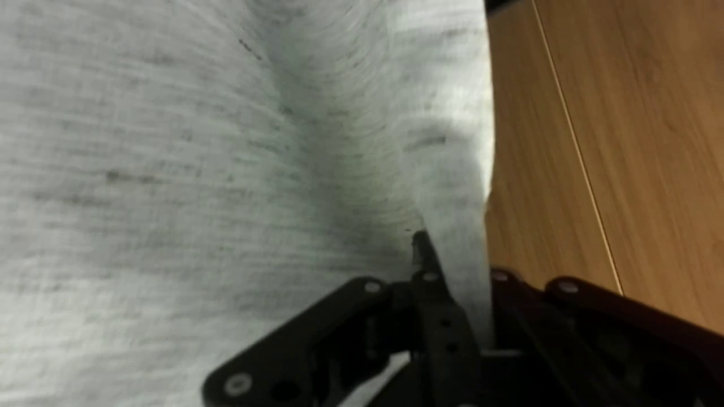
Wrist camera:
For pixel (537,131) and pixel (577,342), which is farther from the camera?
Answer: pixel (537,131)
For pixel (628,40) and pixel (227,390), which is farther from the camera?
Answer: pixel (628,40)
For pixel (246,388) and pixel (691,134), which is farther from the camera?
Answer: pixel (691,134)
Distance of pixel (622,292) from the lens, in centimetres? Number only.
Answer: 87.4
Using depth, how far is pixel (537,131) from pixel (227,390), in centimetres? Number only.
Answer: 105.3
I want to know how far pixel (622,292) is from pixel (577,342). Use centimetres. Number only.
Answer: 94.1
